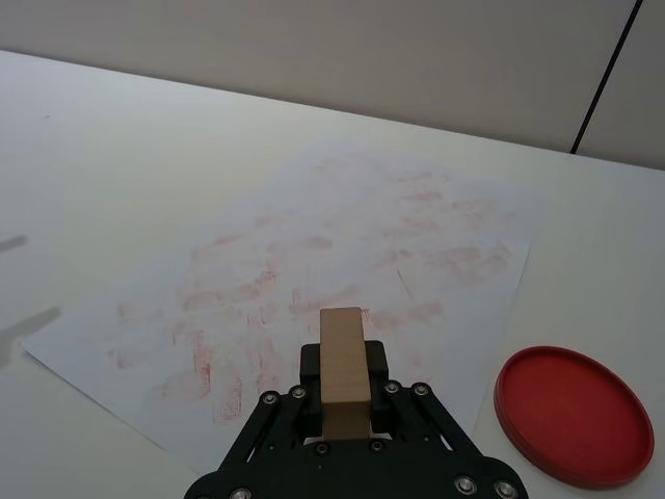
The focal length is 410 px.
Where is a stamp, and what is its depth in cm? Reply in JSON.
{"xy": [343, 366], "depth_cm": 15.6}
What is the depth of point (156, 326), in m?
0.22
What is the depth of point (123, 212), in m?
0.30
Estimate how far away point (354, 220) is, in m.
0.30
